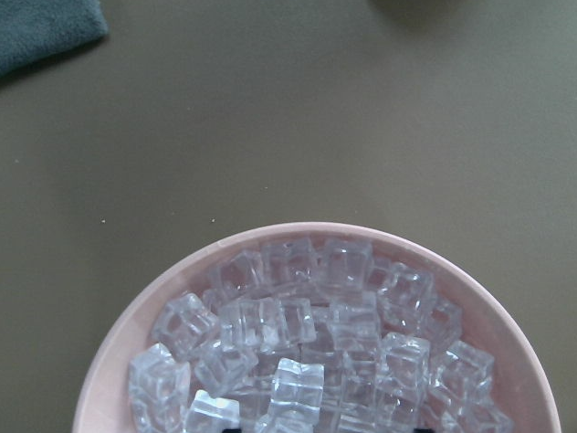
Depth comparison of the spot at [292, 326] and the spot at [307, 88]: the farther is the spot at [307, 88].
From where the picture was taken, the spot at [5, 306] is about 276 mm away.
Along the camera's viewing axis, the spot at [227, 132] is 269 mm out.
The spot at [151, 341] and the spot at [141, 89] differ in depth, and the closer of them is the spot at [151, 341].
